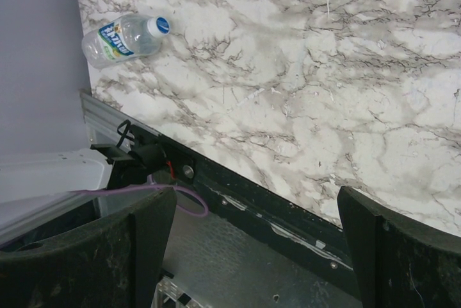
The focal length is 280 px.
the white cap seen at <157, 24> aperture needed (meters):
0.03
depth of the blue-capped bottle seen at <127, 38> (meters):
0.45
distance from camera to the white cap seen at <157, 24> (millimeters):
432
